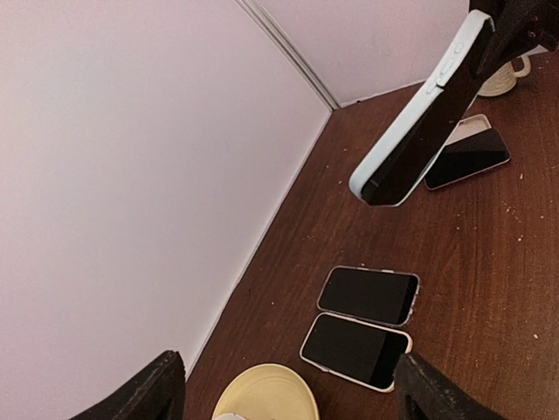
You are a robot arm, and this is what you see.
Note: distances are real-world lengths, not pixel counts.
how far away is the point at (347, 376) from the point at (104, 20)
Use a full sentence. The real-world distance between the point at (104, 20) and the point at (347, 376) is approximately 79.8 cm.
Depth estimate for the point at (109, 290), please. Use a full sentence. The point at (109, 290) appears at a camera distance of 47.0 cm.
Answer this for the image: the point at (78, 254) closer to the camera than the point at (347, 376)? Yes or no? no
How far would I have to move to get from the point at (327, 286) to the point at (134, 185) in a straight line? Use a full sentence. A string stretched from the point at (327, 286) to the point at (134, 185) would measure 40.3 cm.
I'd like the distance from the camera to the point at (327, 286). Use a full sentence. From where the picture was taken, the point at (327, 286) is about 43.5 cm away.
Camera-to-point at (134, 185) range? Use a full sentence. Seen from the camera, the point at (134, 185) lies at a depth of 51.5 cm.
